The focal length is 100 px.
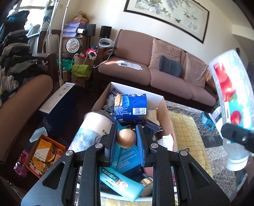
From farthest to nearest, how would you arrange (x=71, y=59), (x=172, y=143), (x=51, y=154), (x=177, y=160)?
(x=71, y=59) > (x=51, y=154) > (x=172, y=143) > (x=177, y=160)

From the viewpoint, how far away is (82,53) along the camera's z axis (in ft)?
3.86

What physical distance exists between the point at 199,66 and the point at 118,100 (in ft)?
5.93

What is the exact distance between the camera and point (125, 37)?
1.32 metres

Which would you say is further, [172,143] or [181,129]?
[181,129]

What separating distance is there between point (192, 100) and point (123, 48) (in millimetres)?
1290

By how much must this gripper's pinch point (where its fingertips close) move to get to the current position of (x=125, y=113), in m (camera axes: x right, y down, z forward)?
(-0.002, -0.002, 0.157)

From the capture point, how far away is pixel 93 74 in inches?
44.13

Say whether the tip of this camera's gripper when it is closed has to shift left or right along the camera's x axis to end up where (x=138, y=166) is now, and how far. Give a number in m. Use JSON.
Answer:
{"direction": "right", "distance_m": 0.026}

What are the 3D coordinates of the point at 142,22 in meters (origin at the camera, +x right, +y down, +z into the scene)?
(0.277, -1.384, 1.263)

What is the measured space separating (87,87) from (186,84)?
1356 mm

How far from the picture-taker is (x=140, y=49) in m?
1.34

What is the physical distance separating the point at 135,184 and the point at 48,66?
0.80 metres

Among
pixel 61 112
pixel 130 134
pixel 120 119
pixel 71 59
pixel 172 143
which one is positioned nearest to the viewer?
pixel 130 134

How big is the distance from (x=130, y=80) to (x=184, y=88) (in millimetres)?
707

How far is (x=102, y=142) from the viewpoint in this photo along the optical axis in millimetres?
85

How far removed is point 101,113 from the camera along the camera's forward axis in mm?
191

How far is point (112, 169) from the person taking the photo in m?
0.15

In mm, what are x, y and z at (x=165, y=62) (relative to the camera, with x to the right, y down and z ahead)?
(560, -557, 1232)

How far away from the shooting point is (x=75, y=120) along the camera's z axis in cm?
81.6

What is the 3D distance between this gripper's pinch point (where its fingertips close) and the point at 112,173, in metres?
0.10

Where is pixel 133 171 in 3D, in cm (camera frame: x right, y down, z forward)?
(1.7, 15.1, 17.4)

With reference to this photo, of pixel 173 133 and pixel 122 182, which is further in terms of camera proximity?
pixel 173 133

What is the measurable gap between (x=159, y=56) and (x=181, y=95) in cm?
66.2

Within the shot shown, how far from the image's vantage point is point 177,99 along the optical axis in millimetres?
1115

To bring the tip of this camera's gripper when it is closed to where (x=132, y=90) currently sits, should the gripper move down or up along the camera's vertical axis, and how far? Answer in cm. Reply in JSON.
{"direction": "up", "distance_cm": 8.7}

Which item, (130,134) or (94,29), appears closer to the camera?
(130,134)
